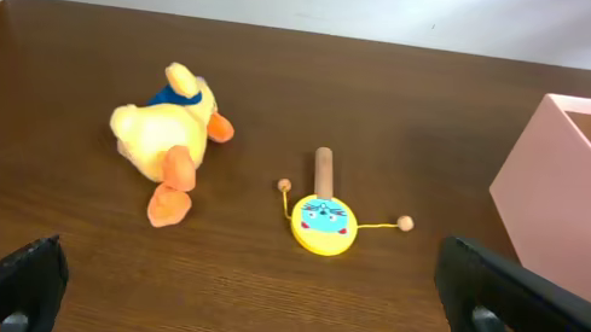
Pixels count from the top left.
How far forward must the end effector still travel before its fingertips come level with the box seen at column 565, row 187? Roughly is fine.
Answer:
5 in
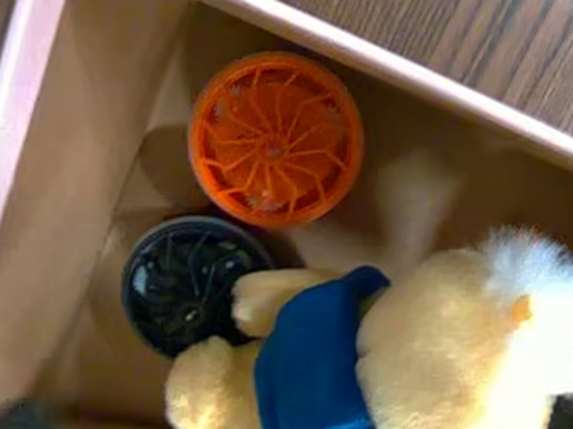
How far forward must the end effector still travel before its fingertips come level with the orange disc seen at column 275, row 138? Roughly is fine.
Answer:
4 in
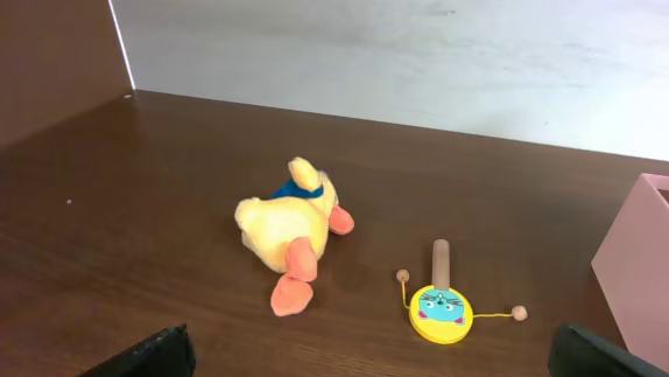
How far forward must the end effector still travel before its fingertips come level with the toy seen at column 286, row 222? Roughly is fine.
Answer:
8 in
